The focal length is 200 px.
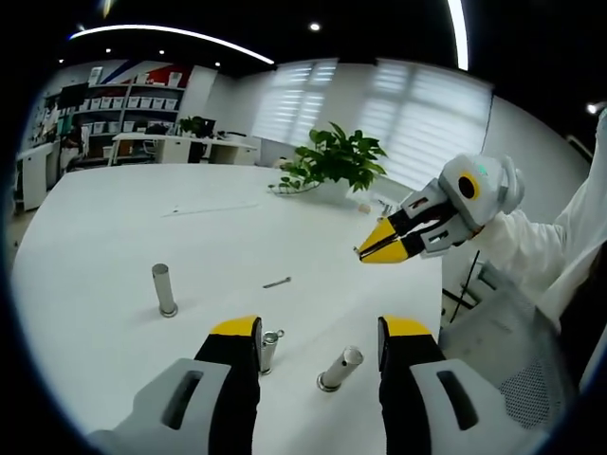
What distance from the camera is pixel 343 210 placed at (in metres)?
0.86

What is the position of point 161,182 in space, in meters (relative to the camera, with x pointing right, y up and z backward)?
(-0.526, 0.166, -0.519)

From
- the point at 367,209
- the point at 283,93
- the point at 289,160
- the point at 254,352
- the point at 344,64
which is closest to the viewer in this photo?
the point at 254,352

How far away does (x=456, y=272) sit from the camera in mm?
1916

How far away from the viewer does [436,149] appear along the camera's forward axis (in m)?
1.91

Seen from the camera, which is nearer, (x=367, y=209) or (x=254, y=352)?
(x=254, y=352)

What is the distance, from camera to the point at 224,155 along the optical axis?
9.801ft

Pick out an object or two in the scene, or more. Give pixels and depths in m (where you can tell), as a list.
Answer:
- tabletop (115, 218)
- metal pin (340, 367): 0.146 m

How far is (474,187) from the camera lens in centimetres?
14.1

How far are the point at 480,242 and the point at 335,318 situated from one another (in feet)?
7.69

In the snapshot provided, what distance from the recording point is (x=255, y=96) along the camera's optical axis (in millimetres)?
3621

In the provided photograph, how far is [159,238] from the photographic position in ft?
0.94

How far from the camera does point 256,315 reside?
0.23 m

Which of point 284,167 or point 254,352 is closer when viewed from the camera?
point 254,352

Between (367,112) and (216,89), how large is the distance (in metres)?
4.18

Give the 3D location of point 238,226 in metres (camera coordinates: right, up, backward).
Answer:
(-0.178, 0.012, -0.435)

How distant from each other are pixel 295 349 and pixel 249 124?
14.901ft

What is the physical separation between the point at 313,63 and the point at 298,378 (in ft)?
13.39
